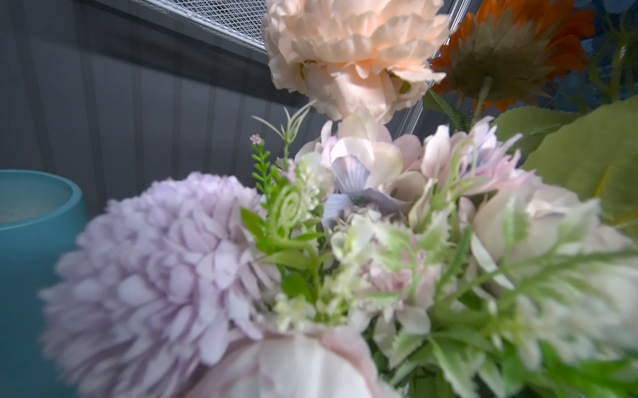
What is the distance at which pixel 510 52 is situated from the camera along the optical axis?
0.560 ft

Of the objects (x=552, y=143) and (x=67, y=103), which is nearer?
(x=552, y=143)

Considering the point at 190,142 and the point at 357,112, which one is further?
the point at 190,142

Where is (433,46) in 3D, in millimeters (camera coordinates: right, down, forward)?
(49, -61, 96)

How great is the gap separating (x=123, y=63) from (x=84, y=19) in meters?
0.056

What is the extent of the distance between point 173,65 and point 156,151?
0.150m

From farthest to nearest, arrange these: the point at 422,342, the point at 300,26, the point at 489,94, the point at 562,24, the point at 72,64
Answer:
the point at 72,64 → the point at 489,94 → the point at 562,24 → the point at 300,26 → the point at 422,342

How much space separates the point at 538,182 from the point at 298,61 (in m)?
0.103

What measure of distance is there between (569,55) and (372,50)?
174 millimetres

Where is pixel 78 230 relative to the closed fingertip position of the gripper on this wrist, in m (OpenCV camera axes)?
(-0.176, -0.029, 0.070)

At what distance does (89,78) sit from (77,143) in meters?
0.101

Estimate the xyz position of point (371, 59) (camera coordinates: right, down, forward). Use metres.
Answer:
(0.023, -0.058, 0.099)

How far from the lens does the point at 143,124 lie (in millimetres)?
394

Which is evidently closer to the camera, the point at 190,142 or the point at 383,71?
the point at 383,71

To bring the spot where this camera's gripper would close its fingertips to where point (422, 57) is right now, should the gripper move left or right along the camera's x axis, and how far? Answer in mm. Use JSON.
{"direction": "right", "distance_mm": 47}

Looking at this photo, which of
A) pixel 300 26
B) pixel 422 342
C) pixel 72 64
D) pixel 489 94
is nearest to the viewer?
pixel 422 342

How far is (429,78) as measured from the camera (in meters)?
0.103

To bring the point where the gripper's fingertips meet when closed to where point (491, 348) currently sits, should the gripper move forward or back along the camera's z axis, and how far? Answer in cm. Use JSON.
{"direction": "back", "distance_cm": 4.1}

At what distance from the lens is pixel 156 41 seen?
35.2cm

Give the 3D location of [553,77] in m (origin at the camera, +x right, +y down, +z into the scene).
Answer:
(0.177, -0.086, 0.169)

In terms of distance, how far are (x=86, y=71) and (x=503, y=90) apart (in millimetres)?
529

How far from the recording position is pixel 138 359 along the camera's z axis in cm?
5.3

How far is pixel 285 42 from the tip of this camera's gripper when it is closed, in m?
0.122

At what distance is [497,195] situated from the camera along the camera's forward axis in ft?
0.217

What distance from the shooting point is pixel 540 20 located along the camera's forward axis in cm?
15.8

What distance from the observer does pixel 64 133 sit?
0.347m

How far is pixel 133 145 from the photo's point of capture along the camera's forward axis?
401 mm
